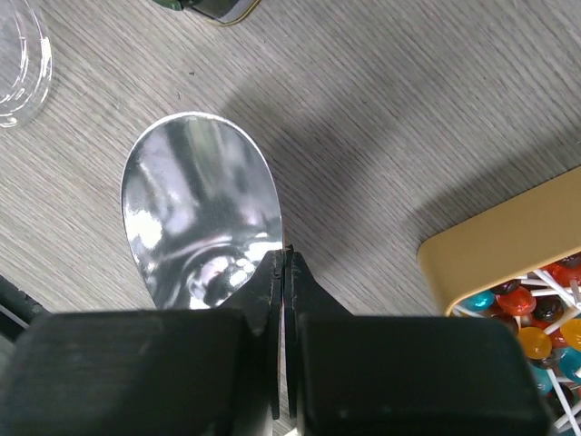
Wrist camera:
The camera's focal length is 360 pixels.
What's the depth to the point at (106, 260), in inches? Answer: 7.7
Which of the two, the point at (412, 327) or the point at (201, 198), is further from the camera? Answer: point at (201, 198)
Tell me the distance between the camera and the point at (295, 166). In inches, please. Answer: 6.5
please estimate depth for the point at (457, 128)
In inches, please. Answer: 5.9
For the point at (510, 341) and the point at (143, 186), whose distance to the camera is larger? Answer: point at (143, 186)
what's the real distance the point at (295, 166) to the point at (106, 260)
In inches, please. Answer: 4.7
What is the direct line distance between the point at (510, 341) and the point at (201, 198), in inches? Answer: 4.3
what's the real distance the point at (143, 186) to the point at (412, 327)
In inches, please. Answer: 4.6
